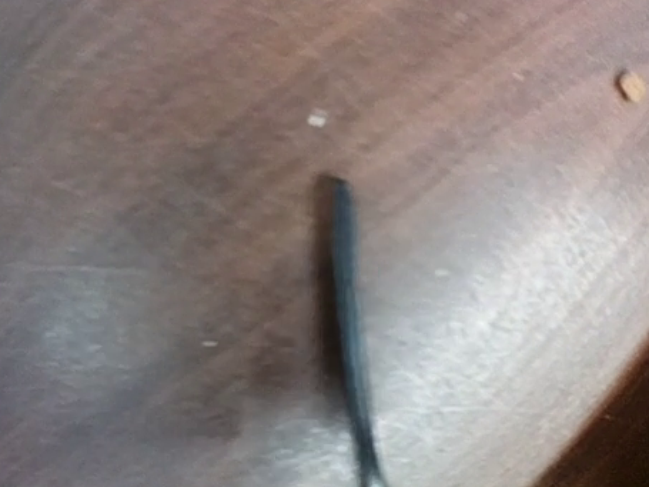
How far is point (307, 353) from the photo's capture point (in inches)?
4.30

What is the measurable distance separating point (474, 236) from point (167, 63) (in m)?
0.080

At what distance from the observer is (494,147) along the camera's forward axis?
10.8cm

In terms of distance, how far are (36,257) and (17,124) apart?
0.031m

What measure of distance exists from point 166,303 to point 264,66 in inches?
2.22

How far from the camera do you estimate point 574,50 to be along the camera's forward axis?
107mm

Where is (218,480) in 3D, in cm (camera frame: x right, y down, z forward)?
(-2.8, 6.0, 11.1)

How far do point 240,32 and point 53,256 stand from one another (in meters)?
0.065

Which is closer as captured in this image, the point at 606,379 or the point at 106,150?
the point at 106,150

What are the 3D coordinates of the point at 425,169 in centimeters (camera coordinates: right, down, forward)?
(2.3, -1.7, 10.6)

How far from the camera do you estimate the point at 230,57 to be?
0.098m

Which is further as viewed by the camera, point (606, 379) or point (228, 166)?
point (606, 379)

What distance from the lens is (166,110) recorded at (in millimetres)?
98

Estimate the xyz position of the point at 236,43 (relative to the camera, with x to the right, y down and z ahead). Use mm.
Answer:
(-19, -44, 98)

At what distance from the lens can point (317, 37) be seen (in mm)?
100

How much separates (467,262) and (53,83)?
0.105 meters

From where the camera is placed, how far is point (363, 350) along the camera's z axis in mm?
111

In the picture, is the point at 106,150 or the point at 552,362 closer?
the point at 106,150

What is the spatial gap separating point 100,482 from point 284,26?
122mm

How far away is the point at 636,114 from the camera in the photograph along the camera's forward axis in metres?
0.111

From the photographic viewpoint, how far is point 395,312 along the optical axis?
0.362ft
